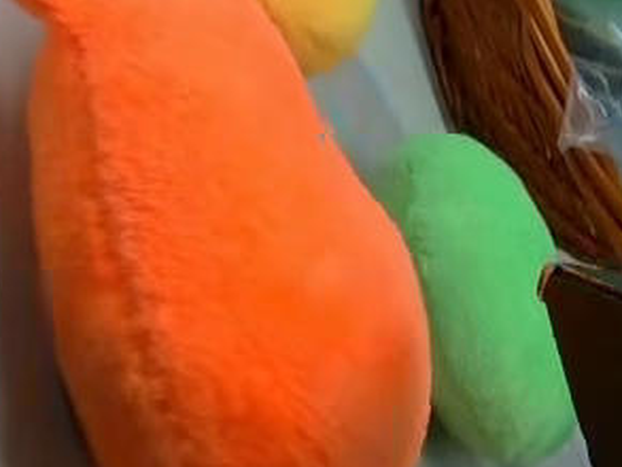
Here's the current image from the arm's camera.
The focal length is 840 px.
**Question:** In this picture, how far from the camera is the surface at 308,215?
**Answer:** About 115 millimetres.

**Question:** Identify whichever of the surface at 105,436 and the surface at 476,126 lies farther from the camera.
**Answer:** The surface at 476,126.

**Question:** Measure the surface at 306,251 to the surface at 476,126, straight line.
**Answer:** About 312 millimetres.

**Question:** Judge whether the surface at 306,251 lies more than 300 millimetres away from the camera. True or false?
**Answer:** False.

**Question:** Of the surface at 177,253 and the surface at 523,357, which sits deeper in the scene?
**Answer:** The surface at 523,357.

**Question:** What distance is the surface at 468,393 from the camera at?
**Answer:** About 234 millimetres.

